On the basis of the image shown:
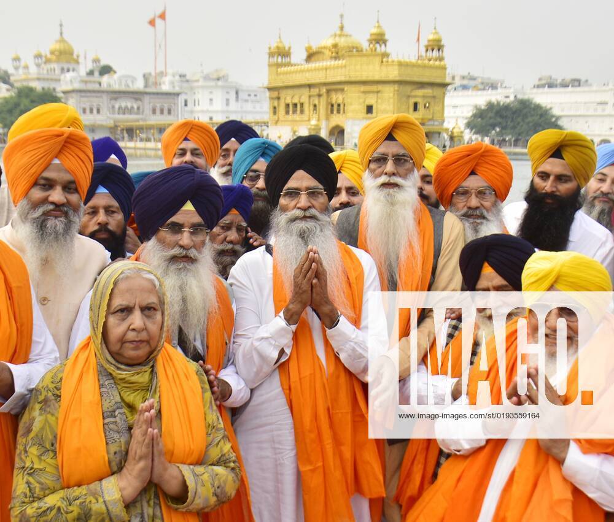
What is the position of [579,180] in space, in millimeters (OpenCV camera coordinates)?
(1240, -369, 2922)

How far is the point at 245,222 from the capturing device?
277cm

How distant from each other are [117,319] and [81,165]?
30.6 inches

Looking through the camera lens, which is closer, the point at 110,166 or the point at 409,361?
the point at 409,361

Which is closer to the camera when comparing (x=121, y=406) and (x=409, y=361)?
(x=121, y=406)

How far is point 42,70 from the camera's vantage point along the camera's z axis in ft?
190

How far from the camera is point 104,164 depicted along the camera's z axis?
274cm

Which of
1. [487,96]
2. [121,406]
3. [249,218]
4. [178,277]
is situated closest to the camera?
[121,406]

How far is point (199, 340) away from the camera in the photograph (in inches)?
78.0

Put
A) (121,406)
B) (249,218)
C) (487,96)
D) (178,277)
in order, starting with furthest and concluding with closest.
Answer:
(487,96) > (249,218) > (178,277) > (121,406)

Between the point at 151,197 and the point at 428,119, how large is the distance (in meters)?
33.4

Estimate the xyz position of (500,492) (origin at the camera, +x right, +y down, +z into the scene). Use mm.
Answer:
(500, 599, 1656)

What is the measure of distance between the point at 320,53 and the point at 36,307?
38.6m

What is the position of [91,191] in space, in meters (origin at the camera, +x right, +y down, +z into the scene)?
(-0.90, -0.29, 2.69)

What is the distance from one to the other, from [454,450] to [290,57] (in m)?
37.9

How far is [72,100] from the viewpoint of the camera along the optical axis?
47438 mm

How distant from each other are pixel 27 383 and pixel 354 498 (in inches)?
41.8

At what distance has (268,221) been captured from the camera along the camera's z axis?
304 centimetres

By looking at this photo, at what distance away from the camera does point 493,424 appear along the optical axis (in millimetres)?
1677

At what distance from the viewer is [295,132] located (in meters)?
34.9

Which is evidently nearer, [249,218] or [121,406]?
[121,406]

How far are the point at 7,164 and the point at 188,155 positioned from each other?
1710mm

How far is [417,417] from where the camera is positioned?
2121 mm
